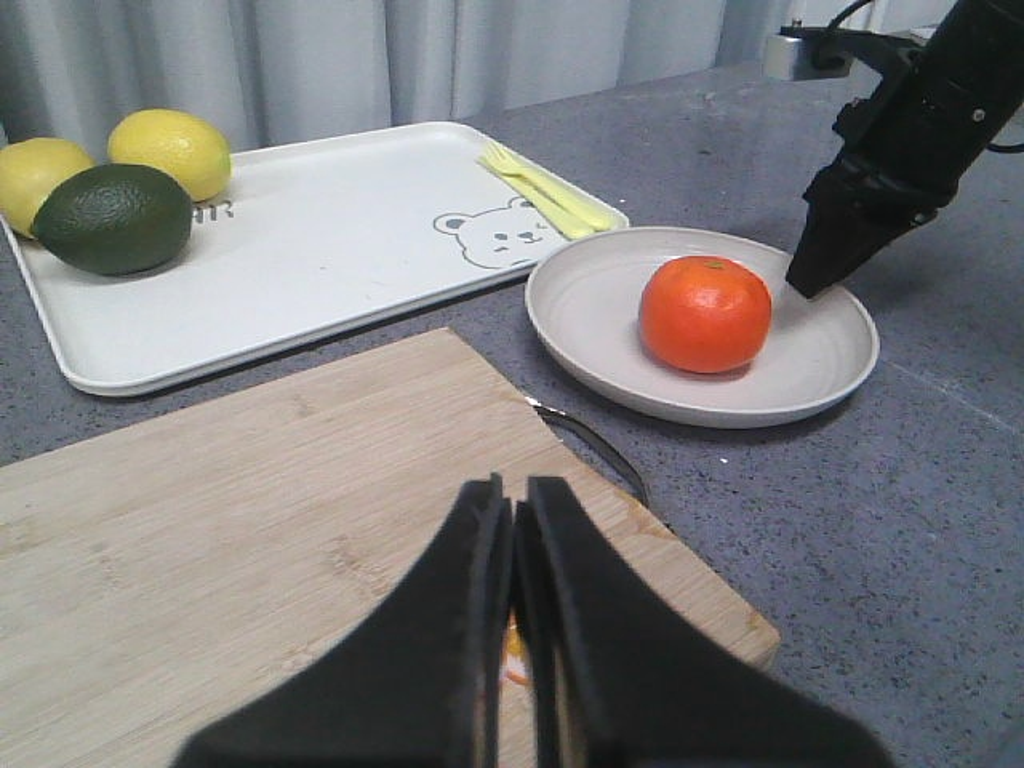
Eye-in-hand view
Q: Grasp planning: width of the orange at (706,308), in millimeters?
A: about 68 mm
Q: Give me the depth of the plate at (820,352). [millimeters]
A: about 461 mm
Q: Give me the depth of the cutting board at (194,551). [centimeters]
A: about 30.9 cm
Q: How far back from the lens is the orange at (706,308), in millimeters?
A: about 407 mm
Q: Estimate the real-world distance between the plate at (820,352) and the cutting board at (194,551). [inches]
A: about 13.7 in
